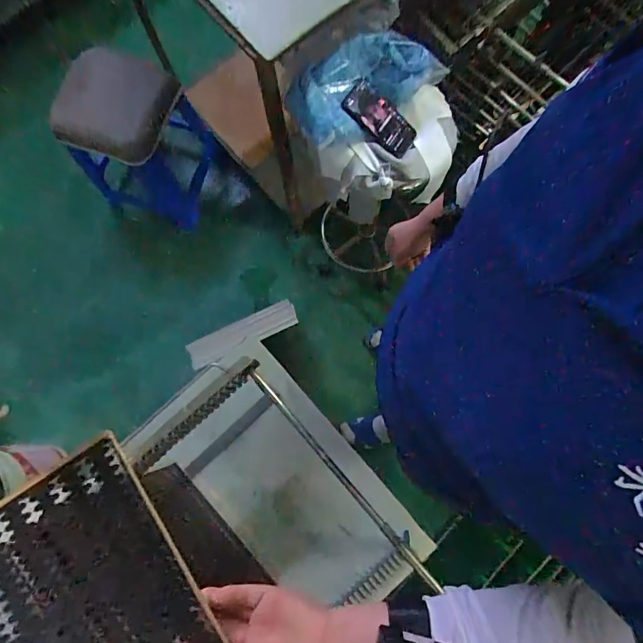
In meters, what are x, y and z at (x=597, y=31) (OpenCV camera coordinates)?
(0.700, -0.735, 1.047)

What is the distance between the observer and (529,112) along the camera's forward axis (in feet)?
3.502

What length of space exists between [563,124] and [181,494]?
886 mm

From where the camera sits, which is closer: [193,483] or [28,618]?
[28,618]

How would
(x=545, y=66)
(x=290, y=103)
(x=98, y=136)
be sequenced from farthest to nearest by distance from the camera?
(x=98, y=136) > (x=545, y=66) > (x=290, y=103)

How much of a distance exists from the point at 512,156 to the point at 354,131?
40.4cm

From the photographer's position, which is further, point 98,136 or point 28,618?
point 98,136

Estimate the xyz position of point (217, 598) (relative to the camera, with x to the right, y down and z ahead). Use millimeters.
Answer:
(-101, 269, 401)

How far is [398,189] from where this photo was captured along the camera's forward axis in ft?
2.862

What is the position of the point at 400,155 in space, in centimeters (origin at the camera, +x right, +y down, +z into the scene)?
(16.2, -34.1, 84.9)

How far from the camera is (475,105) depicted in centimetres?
107.4

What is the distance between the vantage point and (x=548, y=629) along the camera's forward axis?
0.326 metres

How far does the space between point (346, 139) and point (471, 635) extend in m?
0.799

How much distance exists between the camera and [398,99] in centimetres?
83.0

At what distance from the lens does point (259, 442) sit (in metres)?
0.929

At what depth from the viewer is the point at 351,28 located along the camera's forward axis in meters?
0.780

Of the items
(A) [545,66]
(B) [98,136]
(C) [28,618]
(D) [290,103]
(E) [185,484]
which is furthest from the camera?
(B) [98,136]

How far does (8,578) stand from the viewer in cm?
41.1

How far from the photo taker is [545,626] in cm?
32.8

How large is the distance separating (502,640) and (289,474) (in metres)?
0.635

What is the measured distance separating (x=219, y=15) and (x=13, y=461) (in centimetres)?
122.1

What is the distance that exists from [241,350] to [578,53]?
1139 millimetres

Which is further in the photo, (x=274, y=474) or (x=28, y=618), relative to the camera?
(x=274, y=474)
